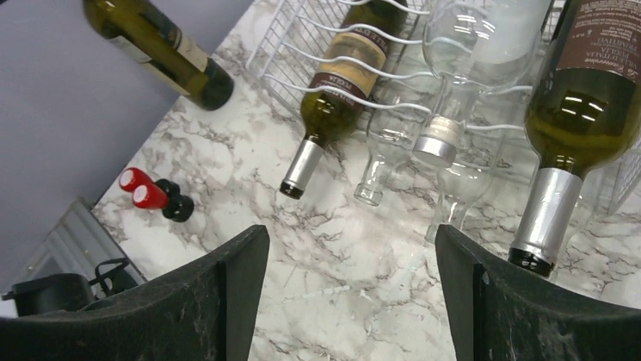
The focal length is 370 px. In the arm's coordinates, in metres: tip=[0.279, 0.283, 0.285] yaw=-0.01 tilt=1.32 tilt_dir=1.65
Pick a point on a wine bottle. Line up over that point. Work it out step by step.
Wine bottle: pixel (586, 107)
Going straight down, the gripper lands at: (450, 307)
Offset right in the image ≈ 0.120 m
Offset up in the image ≈ 0.095 m
Image right, in the arm's axes = (cos(yaw), sin(yaw)) = (cos(-0.01), sin(-0.01)) = (1.000, -0.010)
Image up, in the arm's axes = (-sin(yaw), cos(yaw)) = (0.010, 1.000)
Move = offset right · image right + offset up · image up = 0.120 · (1.000, -0.010) + 0.095 · (0.010, 1.000) = (0.121, 0.094) m
New position = tip + move = (0.279, 0.283) + (0.121, 0.094) = (0.400, 0.377) m
Distance to move = √(0.121² + 0.094²) = 0.153 m
Lined up to begin with (within 0.02 m)? 0.153 ≥ 0.02, so no
